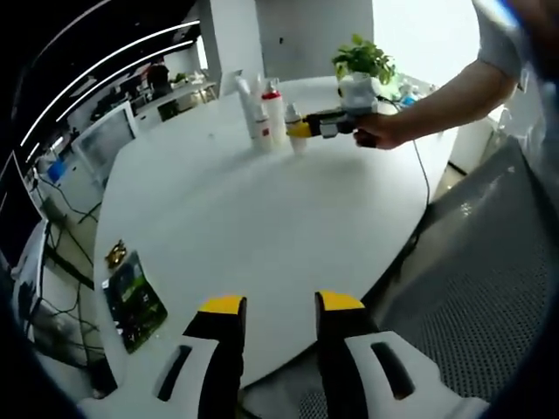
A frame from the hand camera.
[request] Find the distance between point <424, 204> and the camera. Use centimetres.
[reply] 26.8 cm
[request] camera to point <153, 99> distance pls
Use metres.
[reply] 2.454 m
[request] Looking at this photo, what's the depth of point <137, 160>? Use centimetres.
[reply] 51.7 cm
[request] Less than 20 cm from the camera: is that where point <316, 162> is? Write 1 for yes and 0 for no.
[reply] 0
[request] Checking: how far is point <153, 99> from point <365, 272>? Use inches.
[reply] 160.6 in
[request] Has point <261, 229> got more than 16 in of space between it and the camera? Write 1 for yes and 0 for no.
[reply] 0
